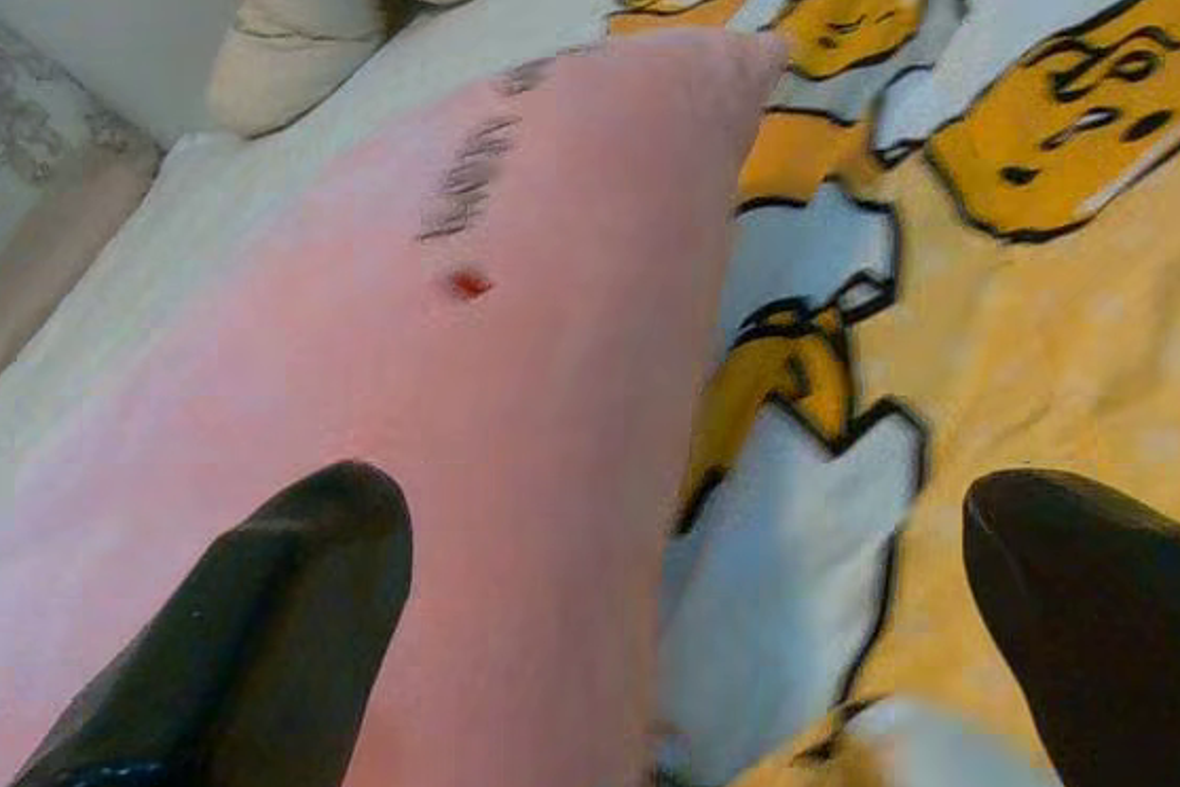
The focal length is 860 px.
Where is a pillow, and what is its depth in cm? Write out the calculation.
Pixel: (476, 314)
Opposite edges: (80, 415), (672, 505)
Span in pixels = √((672 − 80)² + (505 − 415)²) = 599 px
Physical span ≈ 15.3 cm
Depth = focal length × physical span / span in pixels = 860 × 15.3 / 599 = 22.0 cm
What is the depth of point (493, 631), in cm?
16.3
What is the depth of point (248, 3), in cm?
96.3
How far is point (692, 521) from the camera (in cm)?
25.3
